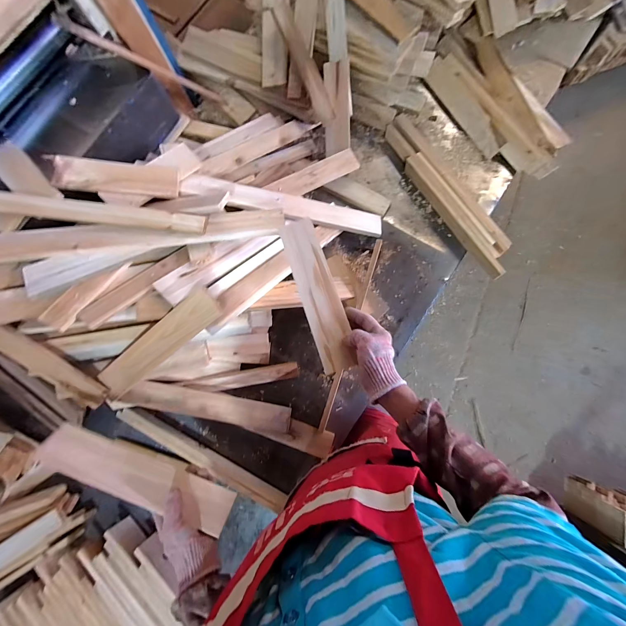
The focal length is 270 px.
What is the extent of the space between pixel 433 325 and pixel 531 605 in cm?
128.4

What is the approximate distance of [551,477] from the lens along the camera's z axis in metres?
1.15

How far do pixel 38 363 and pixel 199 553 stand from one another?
55.8 centimetres

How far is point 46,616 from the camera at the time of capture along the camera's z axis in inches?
24.28

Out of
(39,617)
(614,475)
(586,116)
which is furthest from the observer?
(586,116)

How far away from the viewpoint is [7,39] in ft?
1.84

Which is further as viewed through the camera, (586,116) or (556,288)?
(586,116)

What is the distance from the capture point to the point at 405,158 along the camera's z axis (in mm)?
792

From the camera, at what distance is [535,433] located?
1.20 meters

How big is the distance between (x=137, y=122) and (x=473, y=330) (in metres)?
1.47

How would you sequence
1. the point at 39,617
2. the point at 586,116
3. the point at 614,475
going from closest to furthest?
the point at 39,617 < the point at 614,475 < the point at 586,116

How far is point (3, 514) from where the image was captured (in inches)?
26.93

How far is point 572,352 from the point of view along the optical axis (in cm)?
123.2

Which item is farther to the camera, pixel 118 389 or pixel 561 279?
pixel 561 279

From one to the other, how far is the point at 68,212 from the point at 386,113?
2.929 ft

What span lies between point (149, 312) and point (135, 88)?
0.51 m

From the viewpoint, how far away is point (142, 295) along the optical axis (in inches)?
23.17

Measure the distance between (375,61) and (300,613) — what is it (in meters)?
1.08

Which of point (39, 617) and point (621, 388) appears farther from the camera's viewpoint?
point (621, 388)

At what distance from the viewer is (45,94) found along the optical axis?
679 mm

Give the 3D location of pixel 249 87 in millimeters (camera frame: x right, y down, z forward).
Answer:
(-194, -689, 836)

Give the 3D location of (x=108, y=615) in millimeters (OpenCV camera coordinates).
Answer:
(-461, 683, 618)

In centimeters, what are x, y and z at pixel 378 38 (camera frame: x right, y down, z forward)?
(17.2, -72.3, 72.3)
